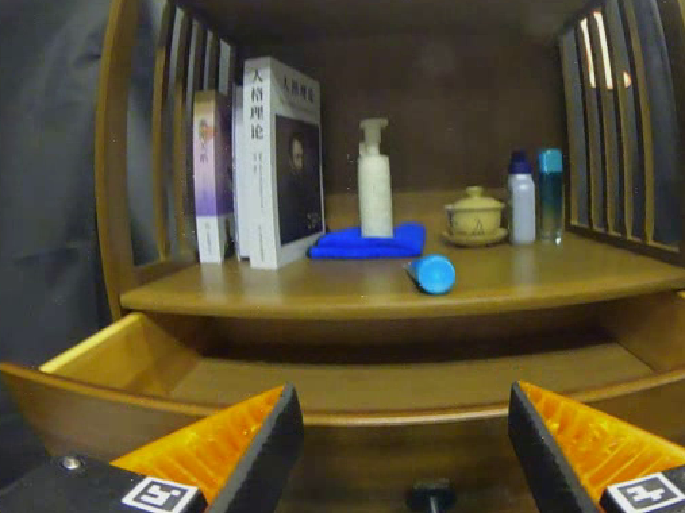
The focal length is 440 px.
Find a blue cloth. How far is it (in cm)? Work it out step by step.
Location: (339, 245)
Endpoints: (316, 240), (423, 240)
Apparent size = 423 - 316 = 107 px
True size ≈ 13.2 cm
Depth = focal length * true size / apparent size = 440 * 13.2 / 107 = 54.3 cm
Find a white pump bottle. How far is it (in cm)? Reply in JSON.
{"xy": [374, 164], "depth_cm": 58.0}
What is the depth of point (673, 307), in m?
0.341
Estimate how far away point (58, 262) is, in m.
0.770
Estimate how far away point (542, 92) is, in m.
0.681
